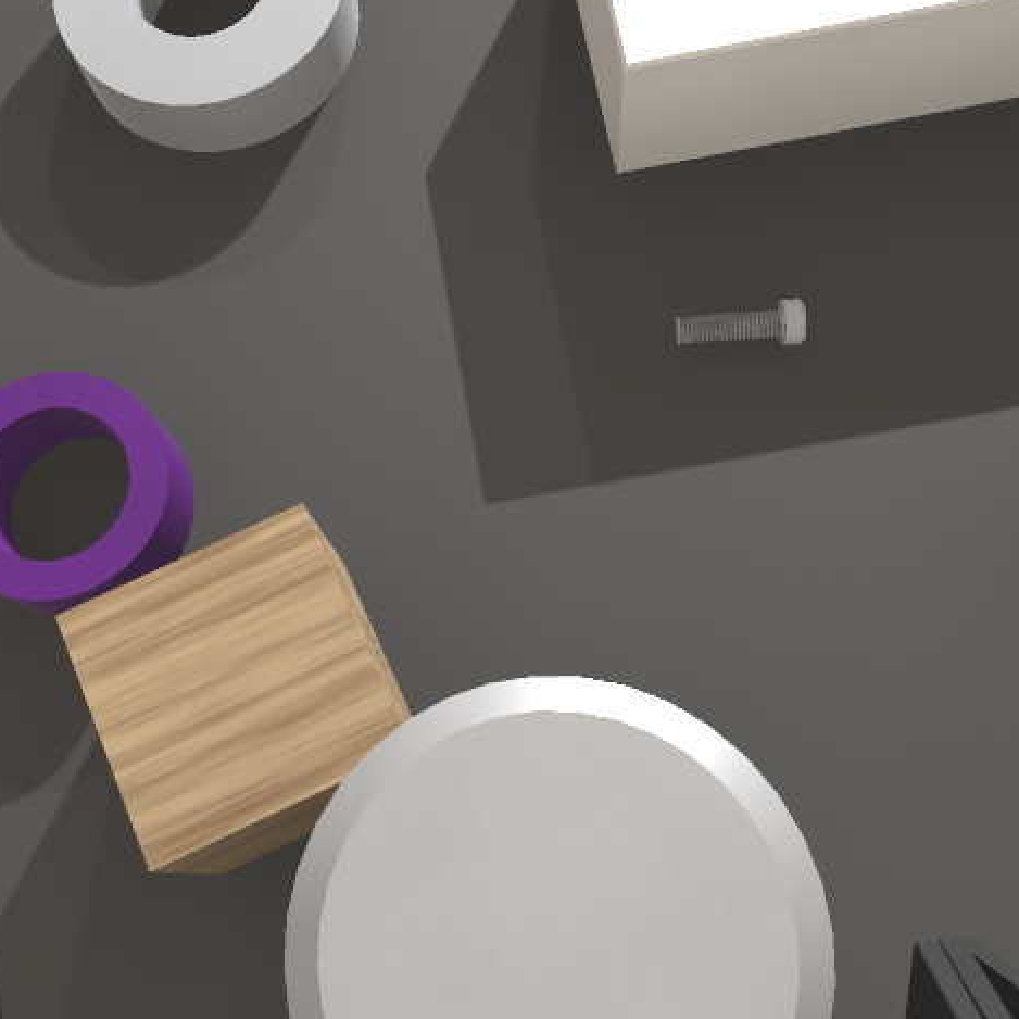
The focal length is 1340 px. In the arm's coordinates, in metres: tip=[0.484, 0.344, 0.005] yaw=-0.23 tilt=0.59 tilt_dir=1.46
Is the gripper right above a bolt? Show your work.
Bolt: at (746, 324)
Where the gripper would land: (454, 990)
Gap right in the image ≈ 0.051 m
Gap up in the image ≈ 0.121 m
Image right, in the arm's axes = (cos(yaw), sin(yaw)) = (cos(-0.23), sin(-0.23)) = (0.974, -0.228)
Image up, in the arm's axes = (-sin(yaw), cos(yaw)) = (0.228, 0.974)
Move = gap right × image right + gap up × image up = 0.051 × (0.974, -0.228) + 0.121 × (0.228, 0.974) = (0.077, 0.106) m
New position = tip + move = (0.484, 0.344) + (0.077, 0.106) = (0.561, 0.450) m
Length of the move = √(0.077² + 0.106²) = 0.131 m
Lined up (within 0.02 m)? 0.131 ≥ 0.02, so no
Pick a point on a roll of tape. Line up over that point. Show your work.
Roll of tape: at (7, 455)
Where the gripper would land: (454, 990)
Gap right in the image ≈ -0.102 m
Gap up in the image ≈ 0.096 m
Image right, in the arm's axes = (cos(yaw), sin(yaw)) = (cos(-0.23), sin(-0.23)) = (0.974, -0.228)
Image up, in the arm's axes = (-sin(yaw), cos(yaw)) = (0.228, 0.974)
Move = gap right × image right + gap up × image up = -0.102 × (0.974, -0.228) + 0.096 × (0.228, 0.974) = (-0.077, 0.117) m
New position = tip + move = (0.484, 0.344) + (-0.077, 0.117) = (0.407, 0.461) m
Length of the move = √((-0.077)² + 0.117²) = 0.140 m
Already lined up (within 0.02 m)? 0.140 ≥ 0.02, so no
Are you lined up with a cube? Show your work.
Cube: at (233, 692)
Where the gripper would land: (454, 990)
Gap right in the image ≈ -0.044 m
Gap up in the image ≈ 0.041 m
Image right, in the arm's axes = (cos(yaw), sin(yaw)) = (cos(-0.23), sin(-0.23)) = (0.974, -0.228)
Image up, in the arm's axes = (-sin(yaw), cos(yaw)) = (0.228, 0.974)
Move = gap right × image right + gap up × image up = -0.044 × (0.974, -0.228) + 0.041 × (0.228, 0.974) = (-0.034, 0.050) m
New position = tip + move = (0.484, 0.344) + (-0.034, 0.050) = (0.450, 0.394) m
Length of the move = √((-0.034)² + 0.050²) = 0.060 m
Lined up (within 0.02 m)? 0.060 ≥ 0.02, so no
